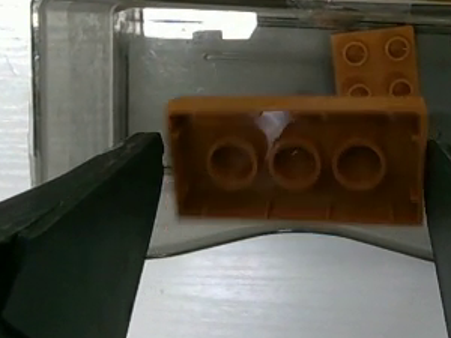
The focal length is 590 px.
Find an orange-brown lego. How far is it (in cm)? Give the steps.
Position in the image: (254, 156)
Endpoints: (172, 160), (423, 160)
Apparent size = 423 − 172 = 251 px
Actual size ≈ 5.8 cm
Distance = focal length × actual size ÷ apparent size = 590 × 5.8 ÷ 251 = 13.6 cm
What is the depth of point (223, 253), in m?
0.243
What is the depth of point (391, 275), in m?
0.248
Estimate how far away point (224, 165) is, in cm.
13.7
